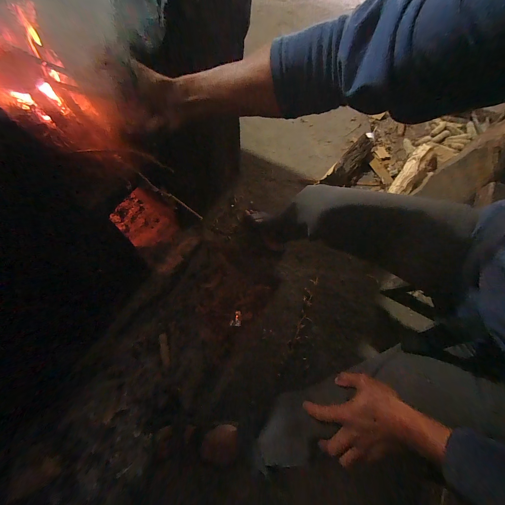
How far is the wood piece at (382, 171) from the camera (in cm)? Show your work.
Endpoints: (372, 158), (390, 183)
Actual size ~ 16.3 cm
Size in the image = sqrt((390 - 372)**2 + (183 - 158)**2) = 31 px
Focal length ~ 220 px
Distance = focal length * actual size / size in the image = 220 * 16.3 / 31 = 115.7 cm
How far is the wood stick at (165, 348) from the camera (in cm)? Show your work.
Endpoints: (162, 333), (166, 368)
Actual size ~ 14.4 cm
Size in the image = sqrt((166 - 162)**2 + (368 - 333)**2) = 35 px
Distance = focal length * actual size / size in the image = 220 * 14.4 / 35 = 90.5 cm
